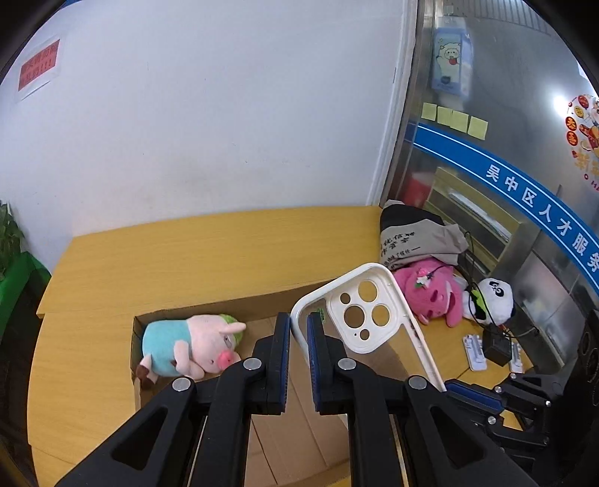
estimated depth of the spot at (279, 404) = 6.3 centimeters
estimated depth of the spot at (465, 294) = 55.3 centimeters
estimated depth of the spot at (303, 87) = 61.1 centimeters
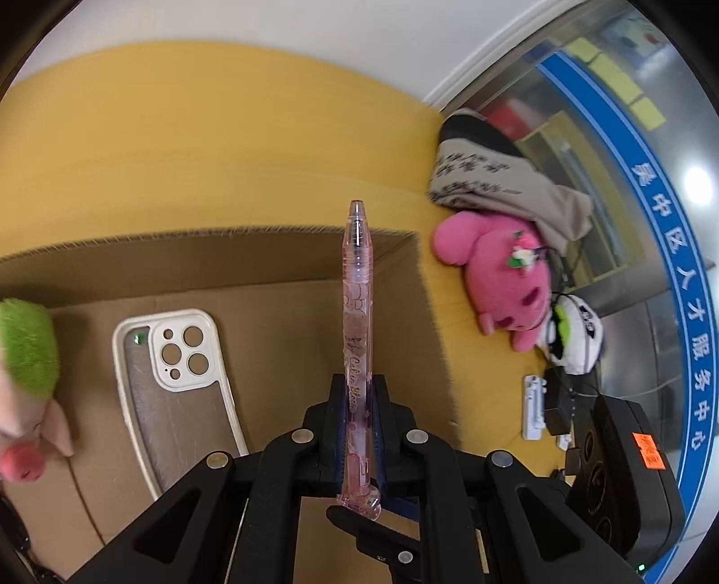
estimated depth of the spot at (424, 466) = 6.3 centimeters
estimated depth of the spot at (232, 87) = 25.9 centimeters
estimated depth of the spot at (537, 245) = 26.7 centimeters
